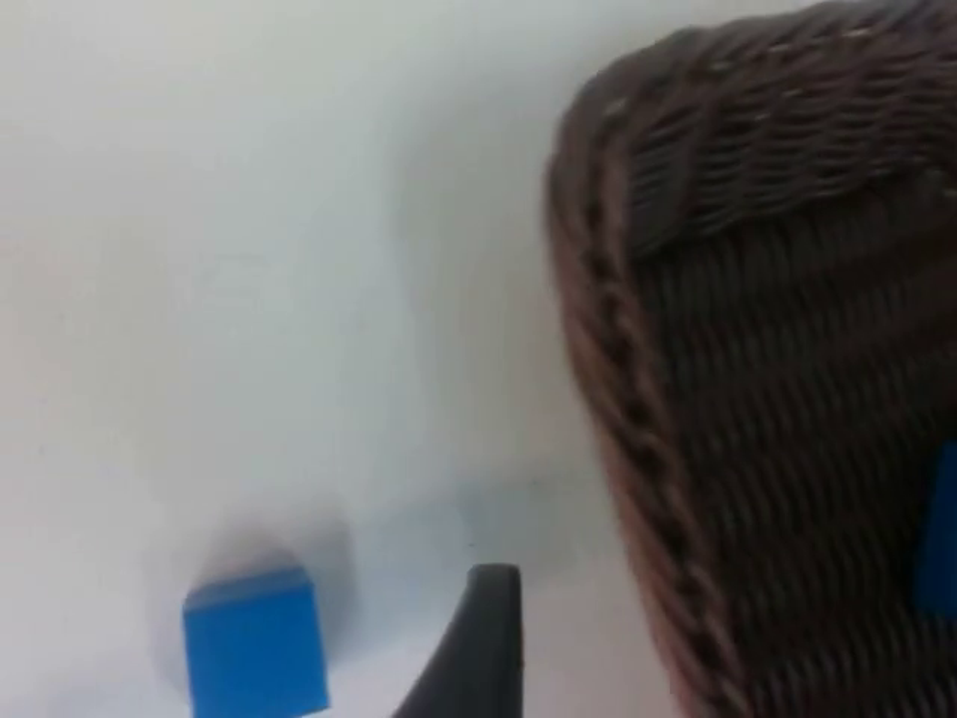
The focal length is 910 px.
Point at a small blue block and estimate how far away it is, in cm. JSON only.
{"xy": [254, 642], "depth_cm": 20.4}
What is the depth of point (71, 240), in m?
0.229
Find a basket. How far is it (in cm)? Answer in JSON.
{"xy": [752, 175], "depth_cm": 23.8}
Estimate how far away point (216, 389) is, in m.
0.234
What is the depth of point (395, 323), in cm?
24.7
